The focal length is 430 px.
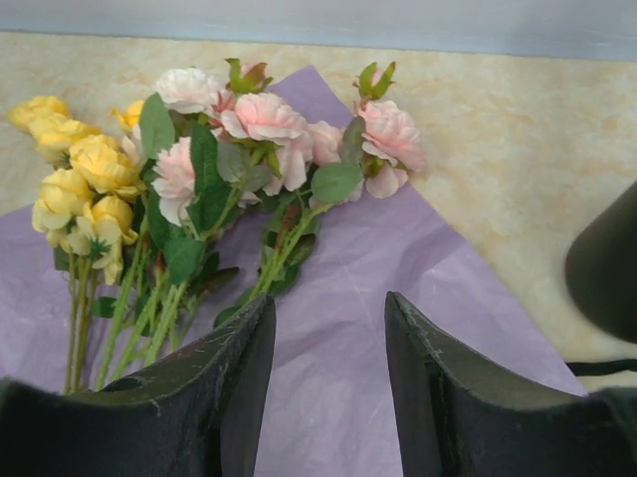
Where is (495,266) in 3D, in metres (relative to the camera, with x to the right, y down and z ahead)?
(0.140, 0.022, 0.333)

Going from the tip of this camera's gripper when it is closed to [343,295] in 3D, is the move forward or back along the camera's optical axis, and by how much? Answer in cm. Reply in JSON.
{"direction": "forward", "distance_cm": 19.2}

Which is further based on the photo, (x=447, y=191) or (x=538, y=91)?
(x=538, y=91)

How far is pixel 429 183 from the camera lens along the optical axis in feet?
1.234

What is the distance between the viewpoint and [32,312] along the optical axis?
370 mm

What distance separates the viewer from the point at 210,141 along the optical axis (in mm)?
292

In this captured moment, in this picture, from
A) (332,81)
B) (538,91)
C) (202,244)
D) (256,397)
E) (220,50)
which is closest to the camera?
(256,397)

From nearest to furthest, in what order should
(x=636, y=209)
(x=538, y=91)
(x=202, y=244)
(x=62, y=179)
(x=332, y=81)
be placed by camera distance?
(x=636, y=209)
(x=202, y=244)
(x=62, y=179)
(x=538, y=91)
(x=332, y=81)

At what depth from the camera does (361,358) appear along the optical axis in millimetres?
317

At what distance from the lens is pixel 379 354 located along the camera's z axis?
1.038 feet

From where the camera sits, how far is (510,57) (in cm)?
42.8

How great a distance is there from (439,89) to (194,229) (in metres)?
0.277

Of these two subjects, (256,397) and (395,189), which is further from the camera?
(395,189)

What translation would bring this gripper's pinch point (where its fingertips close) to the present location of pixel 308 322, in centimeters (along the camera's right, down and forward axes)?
(-1.2, 4.4, 18.6)

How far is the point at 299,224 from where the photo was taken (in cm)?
34.4

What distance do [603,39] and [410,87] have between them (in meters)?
0.195

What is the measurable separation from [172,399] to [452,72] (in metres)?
0.444

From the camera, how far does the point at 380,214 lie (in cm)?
36.8

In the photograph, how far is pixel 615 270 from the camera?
10.05 inches

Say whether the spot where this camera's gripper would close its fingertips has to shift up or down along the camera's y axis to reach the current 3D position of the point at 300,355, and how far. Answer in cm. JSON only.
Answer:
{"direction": "down", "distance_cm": 6.7}

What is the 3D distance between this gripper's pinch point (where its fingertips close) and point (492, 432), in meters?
0.101

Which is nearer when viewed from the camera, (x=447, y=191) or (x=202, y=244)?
(x=202, y=244)

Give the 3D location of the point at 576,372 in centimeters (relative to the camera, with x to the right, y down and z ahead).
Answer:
(18.1, 9.4, 29.0)

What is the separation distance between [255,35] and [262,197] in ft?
0.842

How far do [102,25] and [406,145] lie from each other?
42.7 cm

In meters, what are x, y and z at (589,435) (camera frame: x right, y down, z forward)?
(0.023, 0.017, 0.035)

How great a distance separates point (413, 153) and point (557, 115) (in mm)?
161
